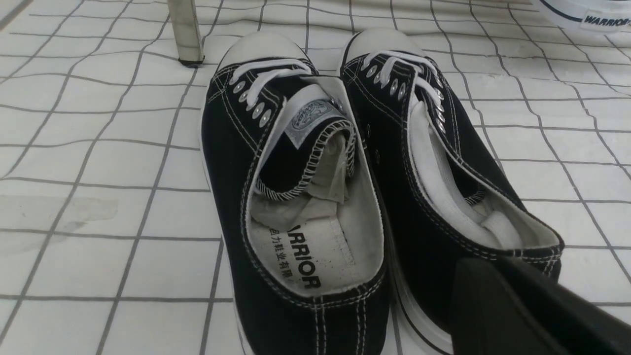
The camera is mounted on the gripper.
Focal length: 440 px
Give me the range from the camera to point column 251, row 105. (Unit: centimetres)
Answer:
25.3 cm
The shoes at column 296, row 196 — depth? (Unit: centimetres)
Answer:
23.7 cm
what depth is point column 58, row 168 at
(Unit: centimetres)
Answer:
31.8 cm
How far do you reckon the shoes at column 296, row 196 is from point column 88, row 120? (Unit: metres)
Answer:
0.219 m
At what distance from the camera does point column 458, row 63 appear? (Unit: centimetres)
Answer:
45.9 cm
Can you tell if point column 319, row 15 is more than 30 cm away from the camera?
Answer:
yes
